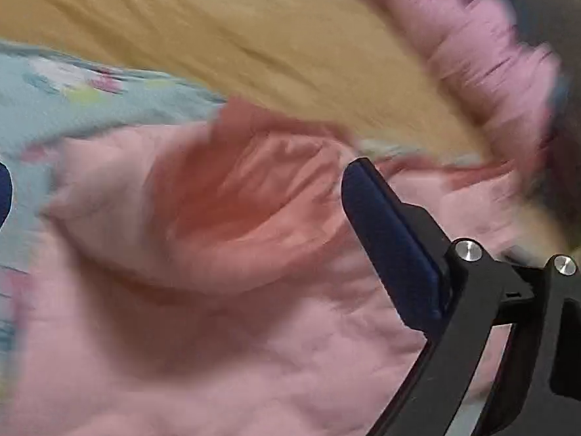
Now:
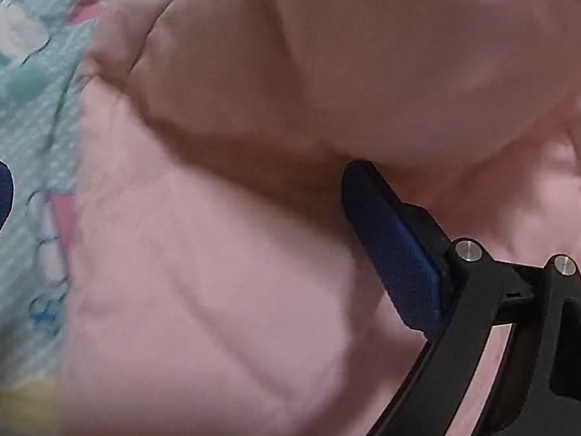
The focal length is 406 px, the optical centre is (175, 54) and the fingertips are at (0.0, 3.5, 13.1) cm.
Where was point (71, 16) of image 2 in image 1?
[24, 156]
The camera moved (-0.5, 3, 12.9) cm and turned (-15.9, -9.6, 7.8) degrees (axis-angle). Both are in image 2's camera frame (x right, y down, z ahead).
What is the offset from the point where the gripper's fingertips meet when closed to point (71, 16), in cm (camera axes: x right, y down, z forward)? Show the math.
In image 1: (24, 156)
Lens distortion: too large to triangulate
Depth ~ 24.2 cm
Right of the camera ~ -6.4 cm
Down from the camera ~ -2.3 cm
From the fingertips = (right, down, depth) - fingertips = (-6.4, -2.3, 24.2) - (0.0, 3.5, 13.1) = (-6.4, -5.8, 11.1) cm
Would closing now pinch that exact spot? no
